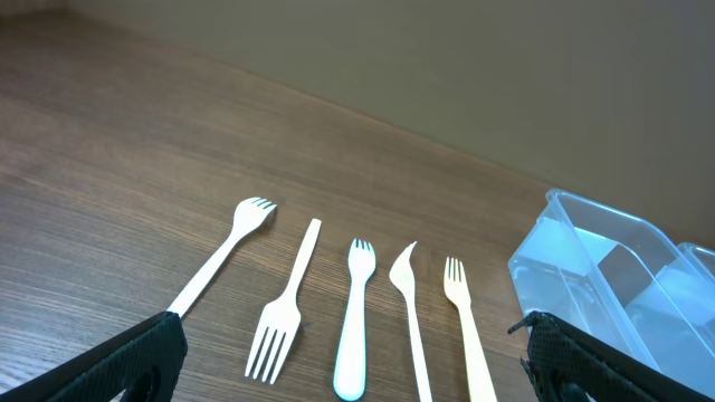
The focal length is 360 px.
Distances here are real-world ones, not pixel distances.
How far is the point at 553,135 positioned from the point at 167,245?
578 millimetres

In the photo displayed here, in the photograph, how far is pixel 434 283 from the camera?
1.157 ft

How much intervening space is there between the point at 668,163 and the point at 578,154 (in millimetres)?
141

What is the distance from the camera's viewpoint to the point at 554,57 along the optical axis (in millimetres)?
526

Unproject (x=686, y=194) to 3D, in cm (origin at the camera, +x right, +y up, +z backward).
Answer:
(55.8, 1.2, -61.0)

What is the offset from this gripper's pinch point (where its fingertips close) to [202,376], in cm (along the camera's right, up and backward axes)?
(-9.5, -7.5, -12.8)

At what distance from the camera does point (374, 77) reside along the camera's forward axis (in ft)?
1.911

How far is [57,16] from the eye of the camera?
21.57 inches

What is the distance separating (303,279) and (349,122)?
0.331 meters

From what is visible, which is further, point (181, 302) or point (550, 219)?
point (550, 219)

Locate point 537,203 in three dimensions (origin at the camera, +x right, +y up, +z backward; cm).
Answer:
(27.8, -0.3, -56.1)

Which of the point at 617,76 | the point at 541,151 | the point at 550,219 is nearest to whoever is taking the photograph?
the point at 550,219

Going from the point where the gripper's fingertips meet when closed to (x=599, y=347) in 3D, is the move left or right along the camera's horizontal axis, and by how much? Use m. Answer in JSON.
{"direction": "right", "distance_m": 0.049}

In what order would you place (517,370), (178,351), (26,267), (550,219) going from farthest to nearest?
(550,219) → (517,370) → (26,267) → (178,351)

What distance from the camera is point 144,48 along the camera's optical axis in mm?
554

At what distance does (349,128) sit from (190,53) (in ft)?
0.970

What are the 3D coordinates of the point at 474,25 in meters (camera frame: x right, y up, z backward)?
(0.166, 0.255, -0.519)

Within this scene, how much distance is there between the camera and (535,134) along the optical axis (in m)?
0.593

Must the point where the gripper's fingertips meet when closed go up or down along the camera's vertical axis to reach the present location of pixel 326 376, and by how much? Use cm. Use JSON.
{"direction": "down", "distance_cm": 8.6}

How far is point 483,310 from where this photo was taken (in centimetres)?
34.4

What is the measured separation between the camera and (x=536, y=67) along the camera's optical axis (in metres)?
0.537

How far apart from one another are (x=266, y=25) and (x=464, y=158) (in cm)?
38.1

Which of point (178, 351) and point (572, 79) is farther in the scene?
point (572, 79)

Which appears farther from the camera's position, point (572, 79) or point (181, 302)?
point (572, 79)

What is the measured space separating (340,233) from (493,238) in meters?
0.201

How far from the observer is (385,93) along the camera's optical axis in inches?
23.41

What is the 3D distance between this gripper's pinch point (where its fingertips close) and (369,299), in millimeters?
222
